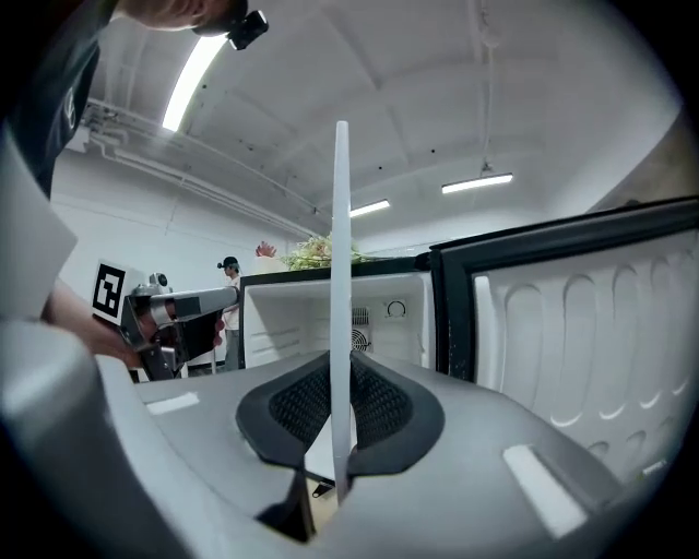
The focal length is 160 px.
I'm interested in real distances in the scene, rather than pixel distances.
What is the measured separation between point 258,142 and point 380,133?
2.25 meters

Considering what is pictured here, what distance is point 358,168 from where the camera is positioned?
3285mm

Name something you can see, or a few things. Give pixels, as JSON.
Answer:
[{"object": "shelf", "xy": [342, 272]}]

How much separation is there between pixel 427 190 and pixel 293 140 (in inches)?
133.22

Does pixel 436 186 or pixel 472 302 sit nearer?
pixel 472 302

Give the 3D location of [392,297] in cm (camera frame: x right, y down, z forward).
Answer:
(11.7, 5.9, 43.4)

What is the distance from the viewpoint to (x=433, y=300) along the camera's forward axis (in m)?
0.21

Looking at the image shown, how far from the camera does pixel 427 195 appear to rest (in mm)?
4014

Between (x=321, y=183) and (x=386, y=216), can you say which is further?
(x=386, y=216)

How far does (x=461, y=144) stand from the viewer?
2.37m

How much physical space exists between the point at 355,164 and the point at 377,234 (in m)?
2.05

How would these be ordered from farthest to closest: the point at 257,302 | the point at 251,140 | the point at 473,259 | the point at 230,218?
1. the point at 230,218
2. the point at 251,140
3. the point at 257,302
4. the point at 473,259

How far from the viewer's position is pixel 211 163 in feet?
7.14

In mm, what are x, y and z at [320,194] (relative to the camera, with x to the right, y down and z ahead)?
(-759, -2145, 4097)

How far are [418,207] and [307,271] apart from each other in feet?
15.70

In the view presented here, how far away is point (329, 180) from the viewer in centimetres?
361.5

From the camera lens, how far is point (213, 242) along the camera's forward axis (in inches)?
97.74

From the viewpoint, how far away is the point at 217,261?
2539mm
